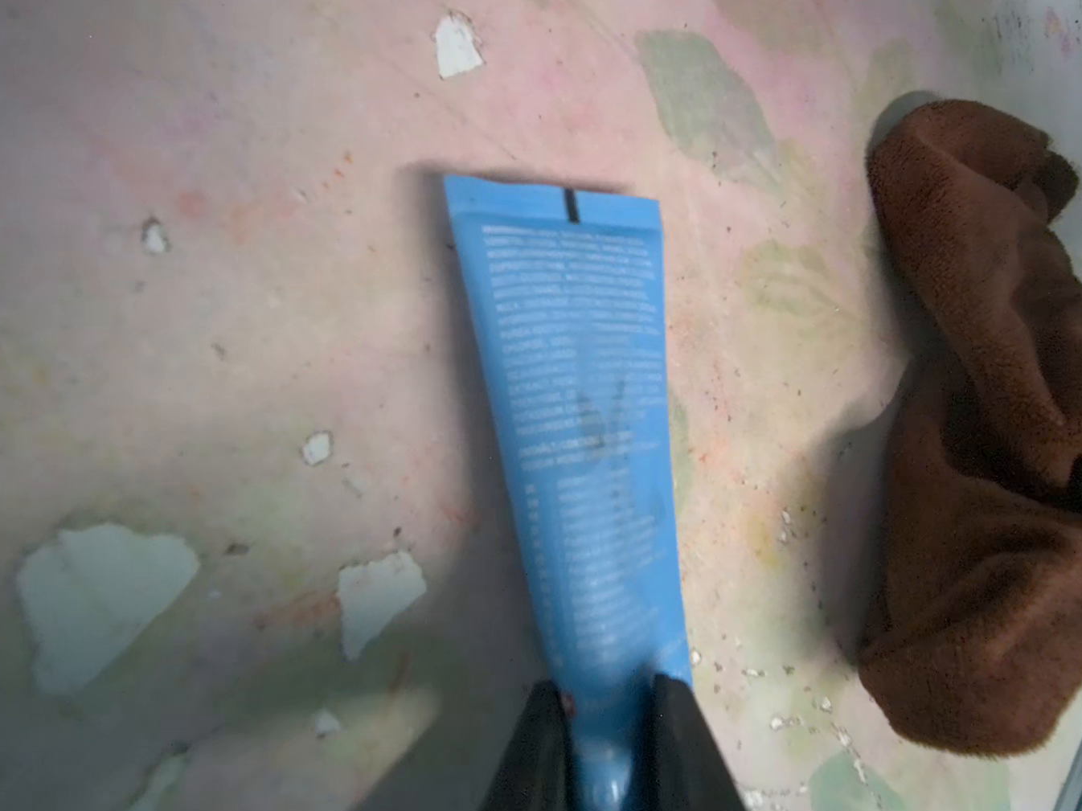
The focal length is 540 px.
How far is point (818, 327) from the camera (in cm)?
15.1
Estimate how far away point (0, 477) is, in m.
0.068
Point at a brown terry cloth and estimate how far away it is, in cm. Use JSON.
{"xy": [1018, 579], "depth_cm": 12.5}
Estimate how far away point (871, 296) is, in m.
0.165
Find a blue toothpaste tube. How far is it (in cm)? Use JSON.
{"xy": [556, 251], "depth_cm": 9.6}
